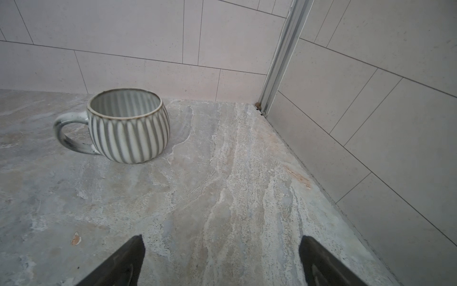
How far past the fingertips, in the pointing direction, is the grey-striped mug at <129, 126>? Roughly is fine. 12 centimeters
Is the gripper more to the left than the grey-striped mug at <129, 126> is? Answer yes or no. No
